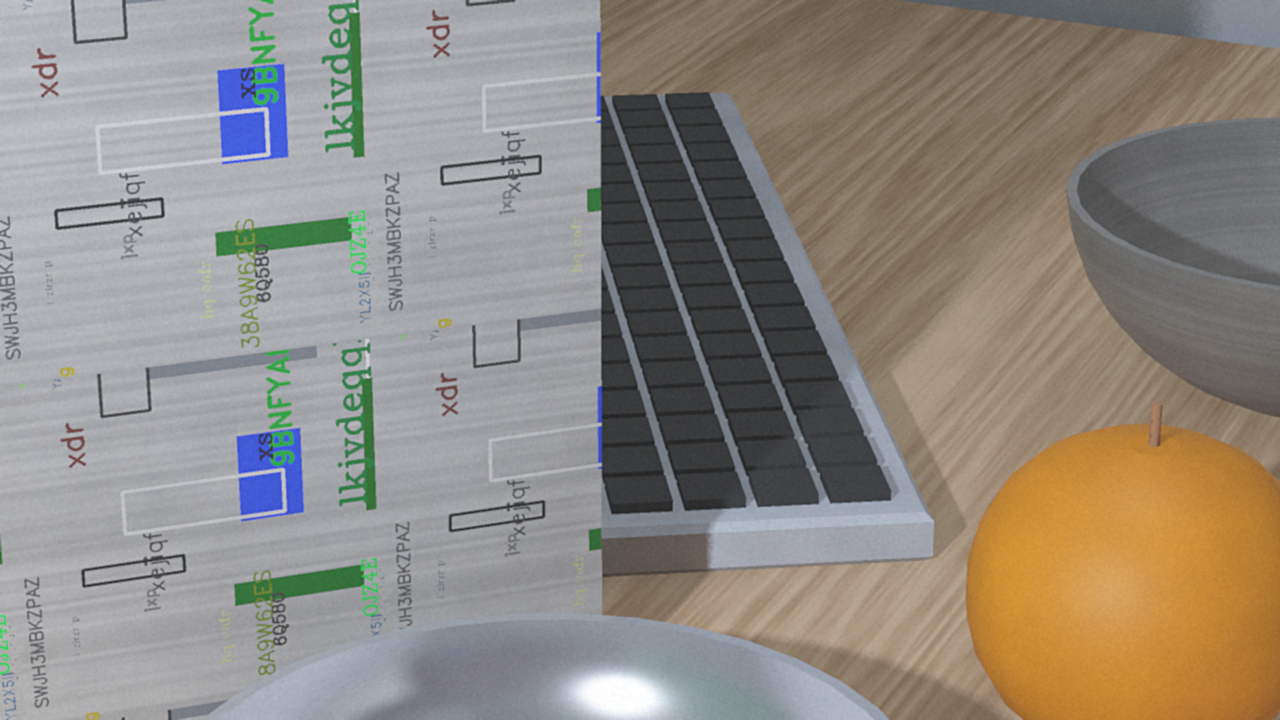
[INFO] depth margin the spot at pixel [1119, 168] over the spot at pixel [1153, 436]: 25.1 centimetres
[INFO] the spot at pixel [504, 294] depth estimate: 68.9 centimetres
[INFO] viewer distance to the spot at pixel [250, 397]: 67.7 centimetres
